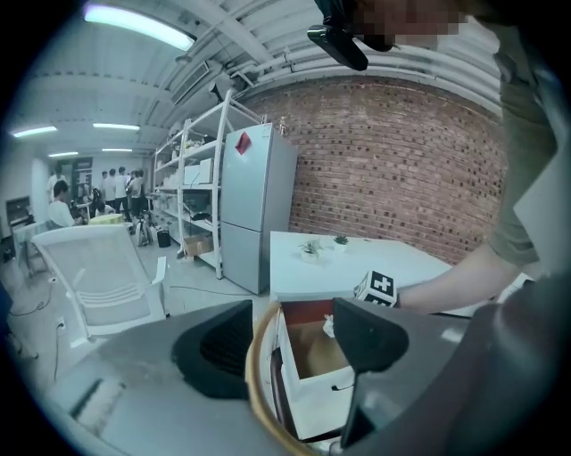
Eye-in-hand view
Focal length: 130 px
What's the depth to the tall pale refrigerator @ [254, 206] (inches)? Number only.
39.4

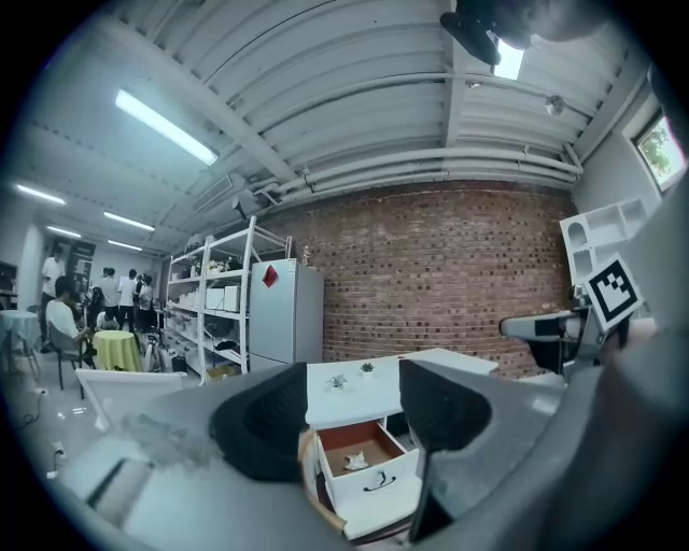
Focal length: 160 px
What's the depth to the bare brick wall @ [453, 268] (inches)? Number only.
52.7

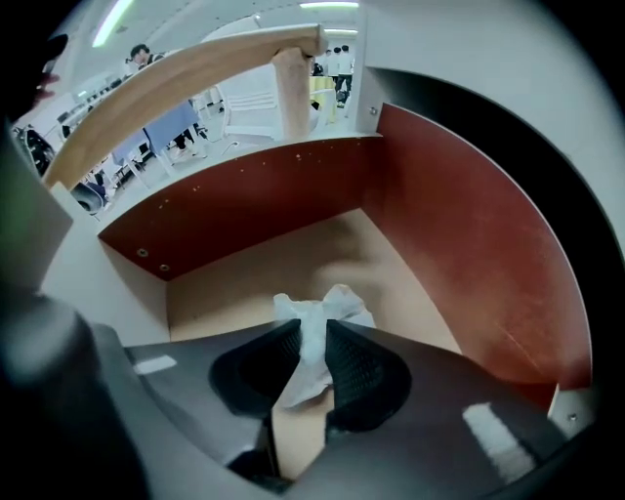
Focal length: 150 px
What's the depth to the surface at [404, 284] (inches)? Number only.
5.4

